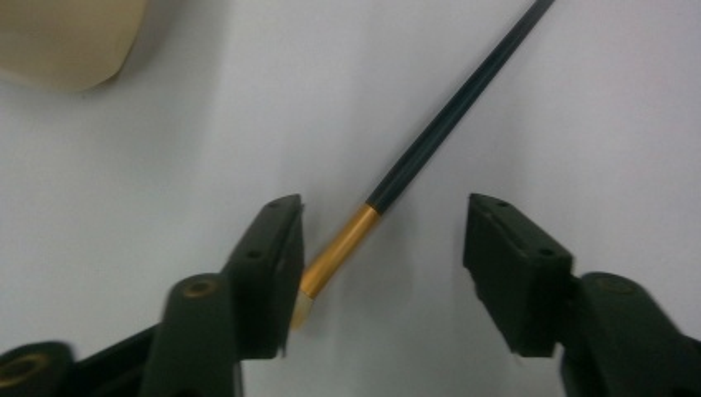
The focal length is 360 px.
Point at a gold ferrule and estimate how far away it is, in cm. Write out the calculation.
Position in the image: (331, 257)
Endpoints: (303, 292), (371, 209)
Size in pixels = √((371 - 303)² + (292 - 209)²) = 107 px
Physical size ≈ 3.6 cm
Depth = focal length × physical size / size in pixels = 360 × 3.6 / 107 = 12.1 cm
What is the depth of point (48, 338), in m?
0.119
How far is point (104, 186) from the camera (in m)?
0.123
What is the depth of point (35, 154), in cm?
12.1
